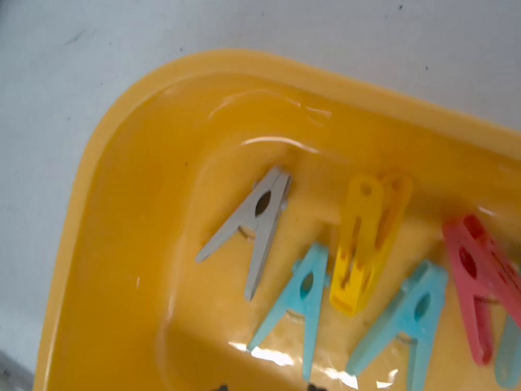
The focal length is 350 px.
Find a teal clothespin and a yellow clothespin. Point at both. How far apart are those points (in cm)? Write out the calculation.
Teal clothespin: at (410, 316), depth ≈ 14.2 cm
Yellow clothespin: at (375, 199), depth ≈ 13.3 cm
Gap in the image plane ≈ 4.7 cm
Depth gap = 14.2 − 13.3 = 0.9 cm
Straight-line distance = √(gap in the image plane² + depth gap²) = √(4.7² + 0.9²) = 4.8 cm
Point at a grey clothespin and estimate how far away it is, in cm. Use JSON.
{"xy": [257, 216], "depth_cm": 15.5}
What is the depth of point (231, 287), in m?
0.167
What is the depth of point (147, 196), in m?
0.135
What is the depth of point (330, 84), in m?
0.086
